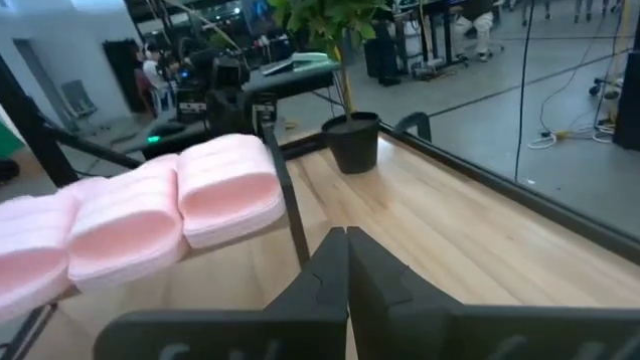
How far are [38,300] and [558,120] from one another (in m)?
3.401

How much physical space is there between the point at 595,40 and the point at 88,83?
7.128m

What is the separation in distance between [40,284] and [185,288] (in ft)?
0.754

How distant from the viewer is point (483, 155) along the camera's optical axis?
2.517m

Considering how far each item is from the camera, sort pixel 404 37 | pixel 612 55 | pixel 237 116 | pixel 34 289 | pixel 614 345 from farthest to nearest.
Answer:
pixel 404 37 > pixel 612 55 > pixel 237 116 > pixel 34 289 > pixel 614 345

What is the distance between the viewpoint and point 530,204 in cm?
45.8

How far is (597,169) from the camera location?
206.5cm

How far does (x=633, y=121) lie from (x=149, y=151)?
281.0 centimetres

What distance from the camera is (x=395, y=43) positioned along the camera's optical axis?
479.3 centimetres

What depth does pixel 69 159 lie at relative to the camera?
692 millimetres

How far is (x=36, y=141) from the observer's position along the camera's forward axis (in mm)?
636

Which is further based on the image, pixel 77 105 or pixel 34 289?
pixel 77 105

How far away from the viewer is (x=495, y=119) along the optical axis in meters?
3.022

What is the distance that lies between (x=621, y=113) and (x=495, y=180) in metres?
2.429

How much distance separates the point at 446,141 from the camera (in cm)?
289.1

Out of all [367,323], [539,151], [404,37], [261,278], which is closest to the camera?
[367,323]

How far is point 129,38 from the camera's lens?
4965 mm

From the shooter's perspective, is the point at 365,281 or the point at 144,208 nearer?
the point at 365,281

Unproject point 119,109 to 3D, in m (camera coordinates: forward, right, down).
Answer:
(5.286, -3.317, -1.172)

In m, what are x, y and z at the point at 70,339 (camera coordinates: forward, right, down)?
(0.432, -0.339, 0.218)

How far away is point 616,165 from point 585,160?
158mm

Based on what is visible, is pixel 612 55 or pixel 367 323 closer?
pixel 367 323

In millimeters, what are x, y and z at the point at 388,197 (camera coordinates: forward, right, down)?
(569, 120, 31)
